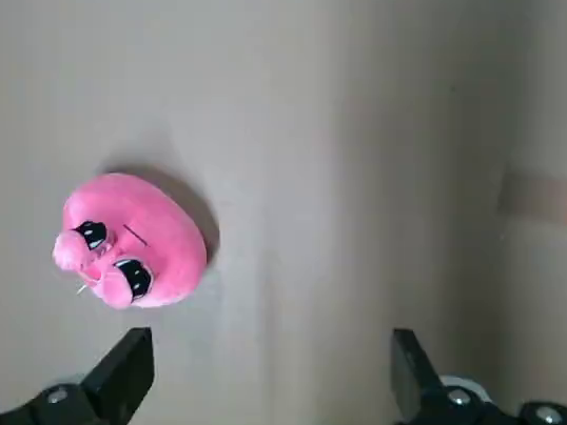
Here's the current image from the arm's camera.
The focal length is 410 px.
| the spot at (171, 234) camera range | 0.52 metres |
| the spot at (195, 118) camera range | 0.58 metres |
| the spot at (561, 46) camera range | 0.55 metres |
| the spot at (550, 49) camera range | 0.55 metres |
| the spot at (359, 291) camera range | 0.63 metres |
